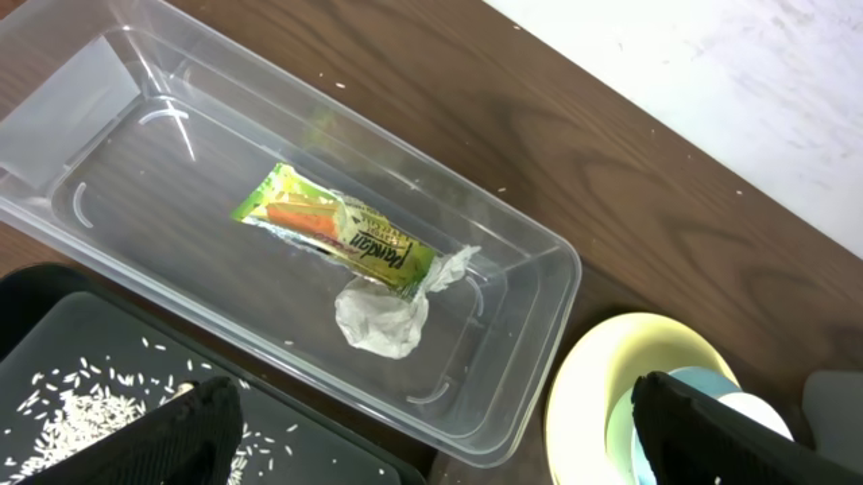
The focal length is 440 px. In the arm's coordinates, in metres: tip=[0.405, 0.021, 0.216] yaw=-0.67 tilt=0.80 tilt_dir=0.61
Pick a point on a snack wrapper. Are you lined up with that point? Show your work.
Snack wrapper: pixel (337, 232)
Spot straight below the gripper: (354, 387)
Error right in the picture ≈ -0.010 m
Error up in the picture ≈ 0.099 m
Picture right, in the arm's axes = (cos(yaw), sin(yaw)) = (cos(-0.67), sin(-0.67)) = (0.784, -0.621)
Picture up, in the arm's axes = (-sin(yaw), cos(yaw)) = (0.621, 0.784)
Move = error right · picture right + error up · picture up = -0.010 · (0.784, -0.621) + 0.099 · (0.621, 0.784) = (0.054, 0.084) m
New position = tip + move = (0.405, 0.021) + (0.054, 0.084) = (0.459, 0.105) m
Length of the move = √(0.054² + 0.084²) = 0.100 m
Lined up (within 0.02 m)? 0.100 ≥ 0.02, so no
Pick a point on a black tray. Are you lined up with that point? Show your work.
Black tray: pixel (81, 352)
Spot straight below the gripper: (354, 387)
Error right in the picture ≈ -0.156 m
Error up in the picture ≈ 0.018 m
Picture right, in the arm's axes = (cos(yaw), sin(yaw)) = (cos(-0.67), sin(-0.67)) = (0.784, -0.621)
Picture up, in the arm's axes = (-sin(yaw), cos(yaw)) = (0.621, 0.784)
Move = error right · picture right + error up · picture up = -0.156 · (0.784, -0.621) + 0.018 · (0.621, 0.784) = (-0.111, 0.111) m
New position = tip + move = (0.405, 0.021) + (-0.111, 0.111) = (0.294, 0.132) m
Length of the move = √((-0.111)² + 0.111²) = 0.157 m
Lined up (within 0.02 m)? 0.157 ≥ 0.02, so no
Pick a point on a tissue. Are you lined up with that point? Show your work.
Tissue: pixel (382, 317)
Spot straight below the gripper: (354, 387)
Error right in the picture ≈ 0.023 m
Error up in the picture ≈ 0.044 m
Picture right, in the arm's axes = (cos(yaw), sin(yaw)) = (cos(-0.67), sin(-0.67)) = (0.784, -0.621)
Picture up, in the arm's axes = (-sin(yaw), cos(yaw)) = (0.621, 0.784)
Move = error right · picture right + error up · picture up = 0.023 · (0.784, -0.621) + 0.044 · (0.621, 0.784) = (0.045, 0.020) m
New position = tip + move = (0.405, 0.021) + (0.045, 0.020) = (0.450, 0.041) m
Length of the move = √(0.045² + 0.020²) = 0.049 m
Lined up (within 0.02 m)? 0.049 ≥ 0.02, so no
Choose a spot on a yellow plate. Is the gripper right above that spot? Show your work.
Yellow plate: pixel (592, 391)
Spot straight below the gripper: (354, 387)
Error right in the picture ≈ 0.190 m
Error up in the picture ≈ -0.004 m
Picture right, in the arm's axes = (cos(yaw), sin(yaw)) = (cos(-0.67), sin(-0.67)) = (0.784, -0.621)
Picture up, in the arm's axes = (-sin(yaw), cos(yaw)) = (0.621, 0.784)
Move = error right · picture right + error up · picture up = 0.190 · (0.784, -0.621) + (-0.004) · (0.621, 0.784) = (0.146, -0.121) m
New position = tip + move = (0.405, 0.021) + (0.146, -0.121) = (0.551, -0.100) m
Length of the move = √(0.146² + (-0.121)²) = 0.190 m
Lined up (within 0.02 m)? 0.190 ≥ 0.02, so no
